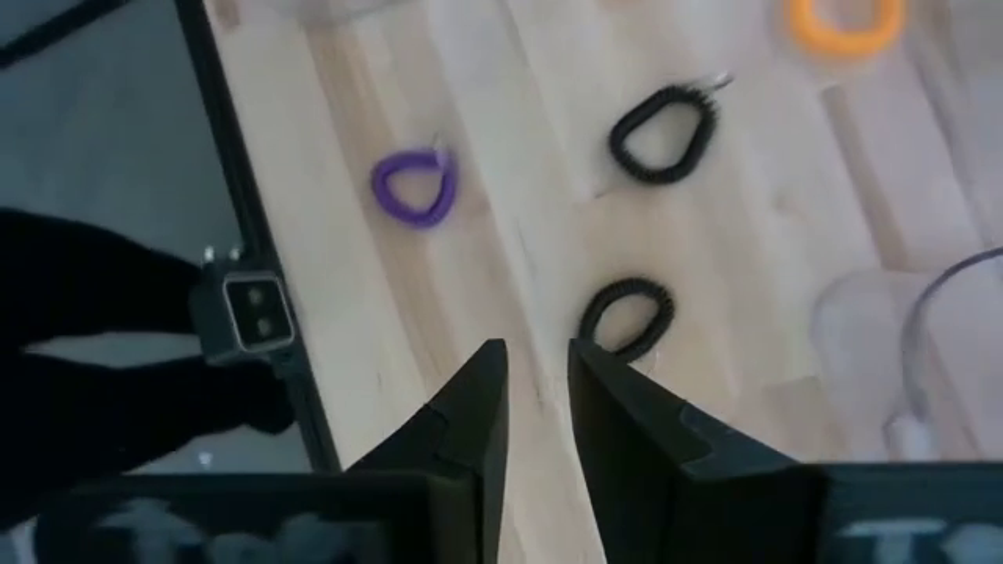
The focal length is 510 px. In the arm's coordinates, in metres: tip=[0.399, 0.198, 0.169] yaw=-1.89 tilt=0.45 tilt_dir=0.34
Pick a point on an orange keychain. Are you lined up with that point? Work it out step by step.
Orange keychain: pixel (831, 41)
Spot straight below the gripper: (611, 314)
Error right in the picture ≈ 0.103 m
Error up in the picture ≈ 0.133 m
Picture right, in the arm's axes = (cos(yaw), sin(yaw)) = (cos(-1.89), sin(-1.89)) = (-0.314, -0.949)
Picture up, in the arm's axes = (-sin(yaw), cos(yaw)) = (0.949, -0.314)
Move = error right · picture right + error up · picture up = 0.103 · (-0.314, -0.949) + 0.133 · (0.949, -0.314) = (0.094, -0.140) m
Goal = tip + move = (0.399, 0.198) + (0.094, -0.140) = (0.493, 0.058) m
Distance to move = √(0.094² + (-0.140)²) = 0.169 m
Lined up (within 0.02 m)? 0.169 ≥ 0.02, so no
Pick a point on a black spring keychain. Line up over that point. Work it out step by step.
Black spring keychain: pixel (691, 94)
Spot straight below the gripper: (611, 314)
Error right in the picture ≈ 0.040 m
Error up in the picture ≈ 0.113 m
Picture right, in the arm's axes = (cos(yaw), sin(yaw)) = (cos(-1.89), sin(-1.89)) = (-0.314, -0.949)
Picture up, in the arm's axes = (-sin(yaw), cos(yaw)) = (0.949, -0.314)
Move = error right · picture right + error up · picture up = 0.040 · (-0.314, -0.949) + 0.113 · (0.949, -0.314) = (0.095, -0.073) m
Goal = tip + move = (0.399, 0.198) + (0.095, -0.073) = (0.494, 0.125) m
Distance to move = √(0.095² + (-0.073)²) = 0.120 m
Lined up before the move (within 0.02 m)? 0.120 ≥ 0.02, so no
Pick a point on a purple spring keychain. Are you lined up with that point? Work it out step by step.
Purple spring keychain: pixel (430, 159)
Spot straight below the gripper: (611, 314)
Error right in the picture ≈ -0.100 m
Error up in the picture ≈ 0.087 m
Picture right, in the arm's axes = (cos(yaw), sin(yaw)) = (cos(-1.89), sin(-1.89)) = (-0.314, -0.949)
Picture up, in the arm's axes = (-sin(yaw), cos(yaw)) = (0.949, -0.314)
Move = error right · picture right + error up · picture up = -0.100 · (-0.314, -0.949) + 0.087 · (0.949, -0.314) = (0.114, 0.068) m
Goal = tip + move = (0.399, 0.198) + (0.114, 0.068) = (0.513, 0.266) m
Distance to move = √(0.114² + 0.068²) = 0.133 m
Lined up (within 0.02 m)? 0.133 ≥ 0.02, so no
